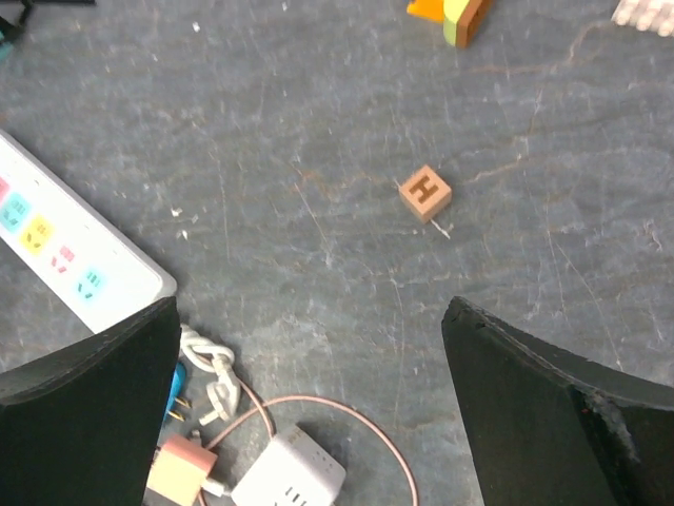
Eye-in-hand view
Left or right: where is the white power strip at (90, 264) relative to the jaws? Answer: left
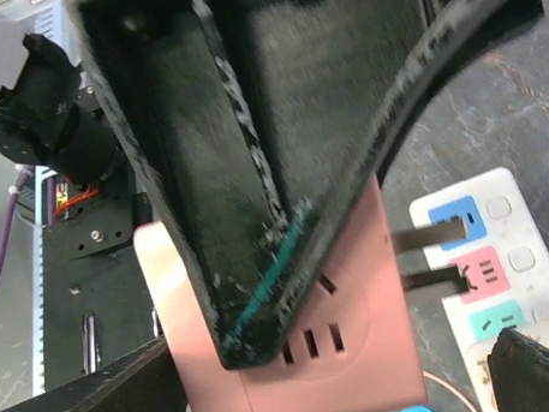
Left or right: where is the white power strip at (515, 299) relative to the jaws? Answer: right
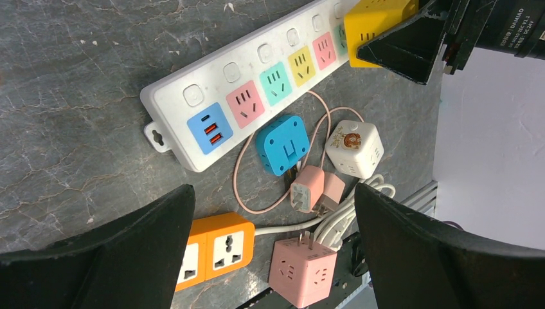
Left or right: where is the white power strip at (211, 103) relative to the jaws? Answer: left
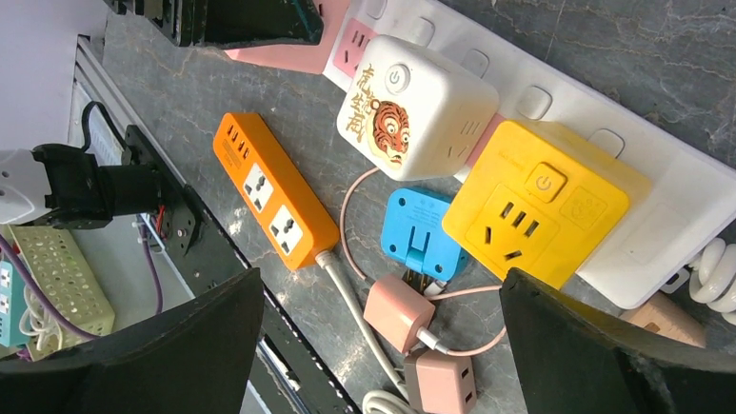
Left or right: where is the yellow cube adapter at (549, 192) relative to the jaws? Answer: right
